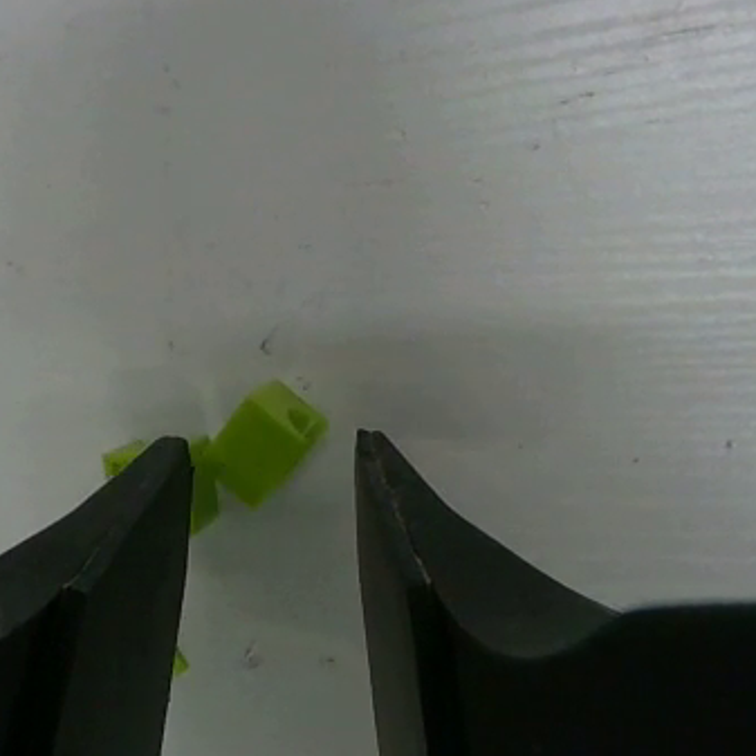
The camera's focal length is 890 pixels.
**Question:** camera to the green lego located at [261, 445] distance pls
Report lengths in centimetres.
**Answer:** roughly 15.8 centimetres

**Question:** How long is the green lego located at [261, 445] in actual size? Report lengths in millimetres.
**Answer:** roughly 22 millimetres

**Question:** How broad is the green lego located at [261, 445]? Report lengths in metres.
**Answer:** roughly 0.014 metres

